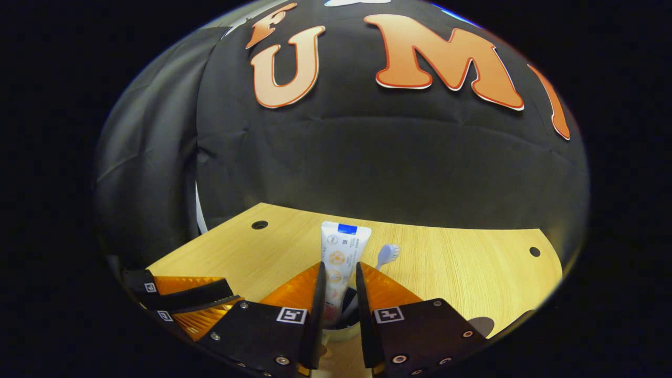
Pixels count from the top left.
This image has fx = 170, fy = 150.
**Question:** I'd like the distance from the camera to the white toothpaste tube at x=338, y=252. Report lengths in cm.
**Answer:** It's about 14.4 cm away.

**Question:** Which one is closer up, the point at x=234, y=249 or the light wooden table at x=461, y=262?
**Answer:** The light wooden table at x=461, y=262 sits closer.

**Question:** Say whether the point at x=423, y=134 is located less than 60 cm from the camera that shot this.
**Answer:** yes

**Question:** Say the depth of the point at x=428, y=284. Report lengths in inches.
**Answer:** 8.2 in from the camera.

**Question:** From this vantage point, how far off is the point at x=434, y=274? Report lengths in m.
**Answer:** It's 0.229 m away.

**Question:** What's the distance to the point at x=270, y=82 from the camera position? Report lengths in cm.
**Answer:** 36.2 cm.

